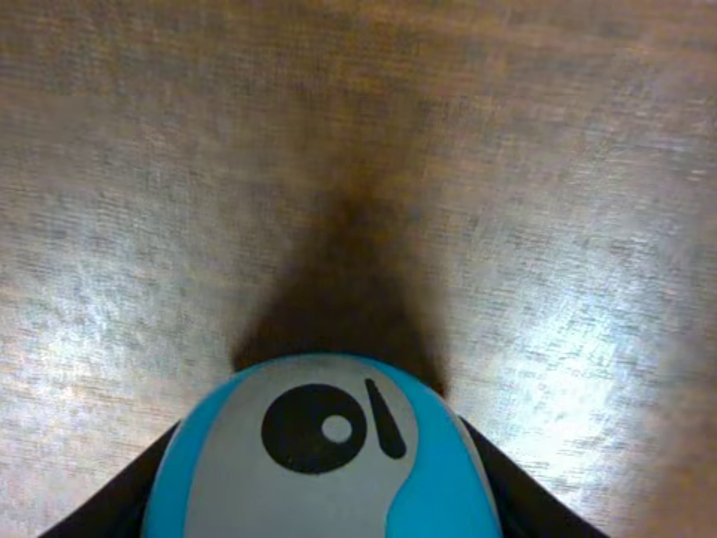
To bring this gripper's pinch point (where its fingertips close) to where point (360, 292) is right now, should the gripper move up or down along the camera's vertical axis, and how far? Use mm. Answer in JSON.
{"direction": "up", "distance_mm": 30}

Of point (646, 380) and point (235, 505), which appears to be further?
point (646, 380)

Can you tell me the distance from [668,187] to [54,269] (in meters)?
0.107

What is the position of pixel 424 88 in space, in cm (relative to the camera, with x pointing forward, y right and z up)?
(7.1, 0.9, 2.6)

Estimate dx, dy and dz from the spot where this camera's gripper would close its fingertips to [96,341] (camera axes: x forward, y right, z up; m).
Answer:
(0.003, -0.048, 0.019)

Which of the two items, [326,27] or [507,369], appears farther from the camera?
[507,369]

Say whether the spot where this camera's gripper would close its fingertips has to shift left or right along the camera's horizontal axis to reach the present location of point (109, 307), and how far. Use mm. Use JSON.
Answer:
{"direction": "left", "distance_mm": 42}

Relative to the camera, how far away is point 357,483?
66 millimetres

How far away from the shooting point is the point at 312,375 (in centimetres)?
8.1

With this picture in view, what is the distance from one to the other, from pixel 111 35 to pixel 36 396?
0.085 metres

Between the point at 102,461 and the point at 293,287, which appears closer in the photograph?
the point at 293,287

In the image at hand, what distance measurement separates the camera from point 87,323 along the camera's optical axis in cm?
9.6

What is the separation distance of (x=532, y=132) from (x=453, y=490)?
2.06 inches

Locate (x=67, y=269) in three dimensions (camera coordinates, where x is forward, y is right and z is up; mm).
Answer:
(90, -56, 0)

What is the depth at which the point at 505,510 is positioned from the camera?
0.207 ft

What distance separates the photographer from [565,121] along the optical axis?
0.236 feet

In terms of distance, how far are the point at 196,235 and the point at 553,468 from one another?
9.0cm

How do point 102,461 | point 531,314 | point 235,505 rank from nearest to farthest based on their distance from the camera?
point 235,505 < point 531,314 < point 102,461

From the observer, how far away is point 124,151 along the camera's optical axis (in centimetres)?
7.8

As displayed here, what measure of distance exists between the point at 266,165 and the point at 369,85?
2.0 cm

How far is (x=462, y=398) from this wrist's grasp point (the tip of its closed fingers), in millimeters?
30

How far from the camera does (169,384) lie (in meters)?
0.103

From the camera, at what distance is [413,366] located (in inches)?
3.78

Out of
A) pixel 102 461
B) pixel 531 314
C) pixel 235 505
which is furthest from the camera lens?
pixel 102 461

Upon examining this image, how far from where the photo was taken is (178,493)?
2.49 inches

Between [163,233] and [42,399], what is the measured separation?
0.193 ft

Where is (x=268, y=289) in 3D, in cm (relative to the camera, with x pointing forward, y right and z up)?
(8.9, -1.7, -0.4)
